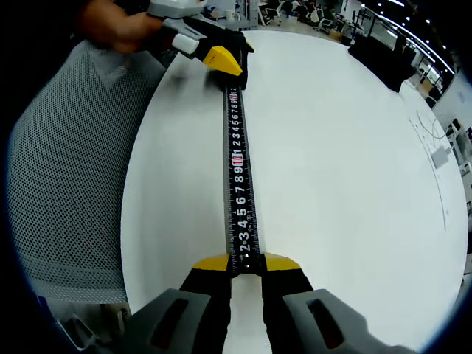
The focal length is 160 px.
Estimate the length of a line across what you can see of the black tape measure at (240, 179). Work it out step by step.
Physical span ≈ 2.3 cm
Endpoints: (226, 181), (251, 179)
Span in the image = √((251 − 226)² + (181 − 179)²) = 25 px
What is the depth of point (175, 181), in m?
0.154
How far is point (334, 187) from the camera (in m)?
0.143
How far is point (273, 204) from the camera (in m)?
0.140
